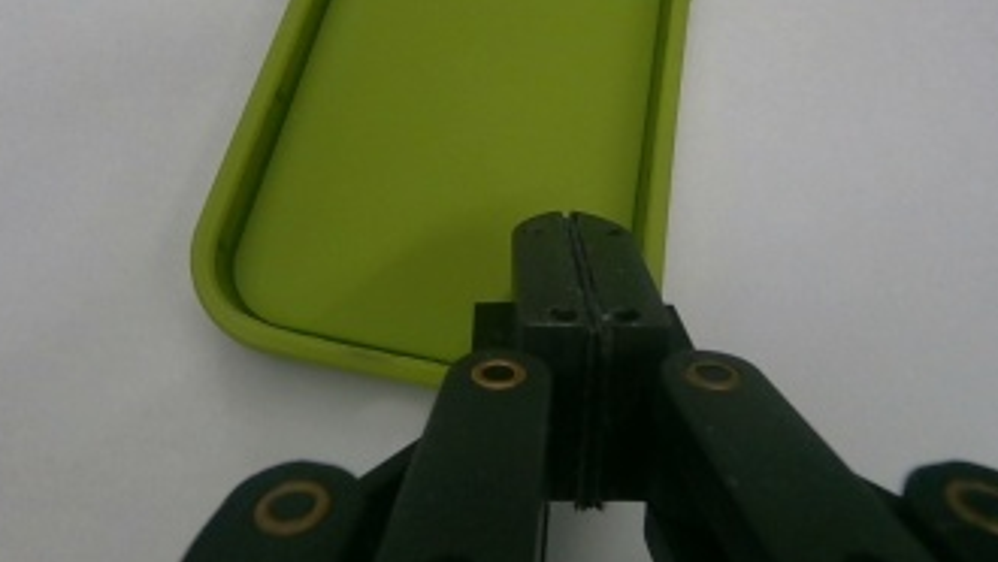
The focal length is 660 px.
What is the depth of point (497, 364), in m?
0.07
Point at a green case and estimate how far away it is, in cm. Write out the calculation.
Pixel: (461, 107)
Edge pixels: (253, 93), (671, 138)
Apparent span = sqrt((671 - 253)^2 + (138 - 93)^2) = 420 px
Physical span ≈ 7.9 cm
Distance = focal length * physical span / apparent span = 660 * 7.9 / 420 = 12.4 cm
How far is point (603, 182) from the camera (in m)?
0.13
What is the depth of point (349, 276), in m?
0.11
